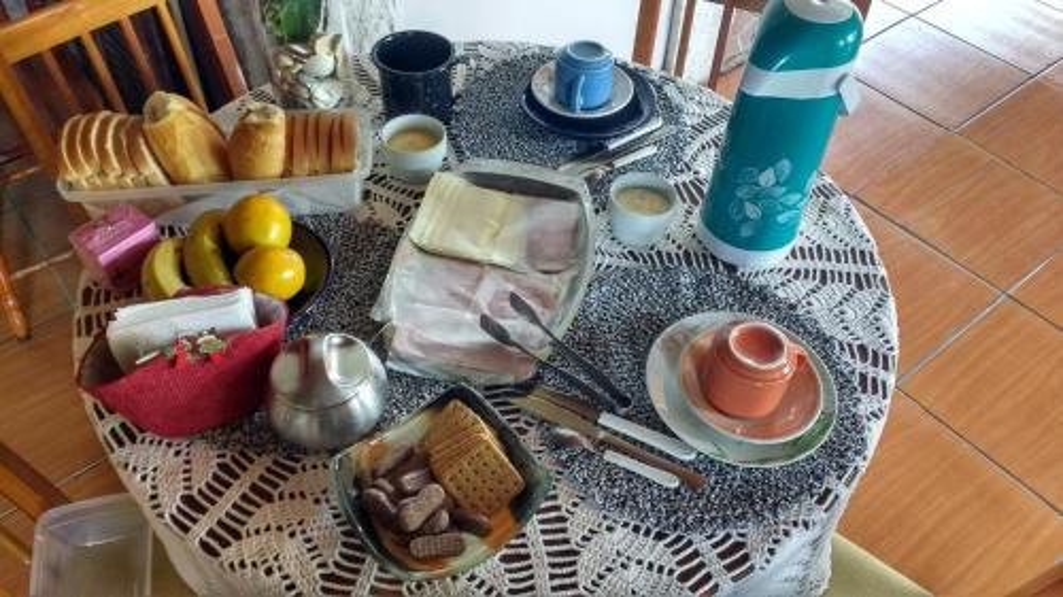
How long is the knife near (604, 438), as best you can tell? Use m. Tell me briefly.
0.20 m end to end.
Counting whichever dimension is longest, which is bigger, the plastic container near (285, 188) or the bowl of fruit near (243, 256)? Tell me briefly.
The plastic container, at its longest.
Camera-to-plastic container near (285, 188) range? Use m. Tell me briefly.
Looks like 1.37 m.
